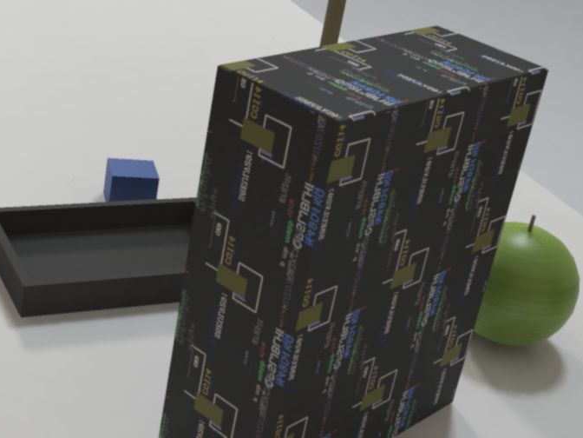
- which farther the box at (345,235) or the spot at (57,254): The spot at (57,254).
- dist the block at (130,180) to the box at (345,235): 308 millimetres.
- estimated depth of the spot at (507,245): 661 millimetres.
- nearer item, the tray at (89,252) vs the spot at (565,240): The tray at (89,252).
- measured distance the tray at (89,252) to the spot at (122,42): 410 millimetres.
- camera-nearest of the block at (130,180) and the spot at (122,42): The block at (130,180).
